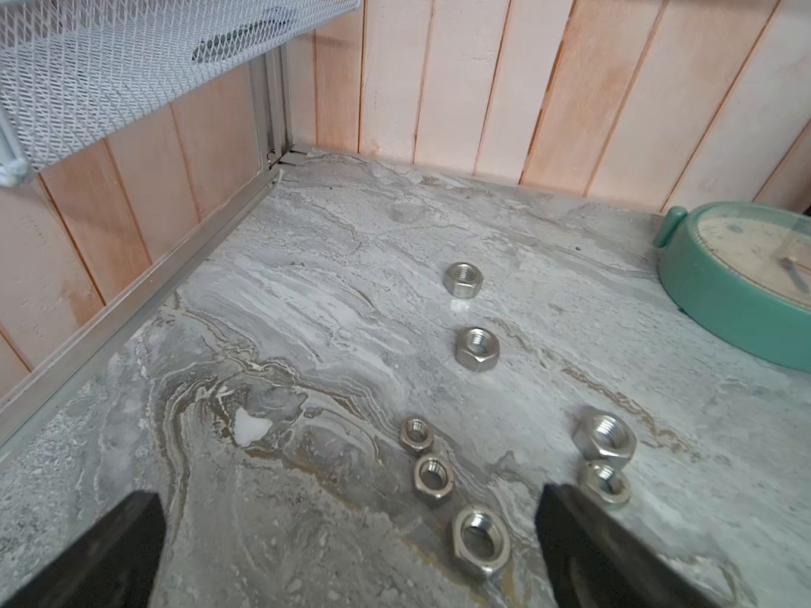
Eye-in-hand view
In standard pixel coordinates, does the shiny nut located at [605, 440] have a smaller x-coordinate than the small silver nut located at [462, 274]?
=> no
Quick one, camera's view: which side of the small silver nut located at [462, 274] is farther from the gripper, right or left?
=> right
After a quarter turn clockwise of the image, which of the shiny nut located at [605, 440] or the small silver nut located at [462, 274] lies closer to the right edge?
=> the small silver nut
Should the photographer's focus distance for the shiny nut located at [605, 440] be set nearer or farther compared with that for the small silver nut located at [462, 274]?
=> nearer
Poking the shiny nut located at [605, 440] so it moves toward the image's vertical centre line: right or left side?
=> right
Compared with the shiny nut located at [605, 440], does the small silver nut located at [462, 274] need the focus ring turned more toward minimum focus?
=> no
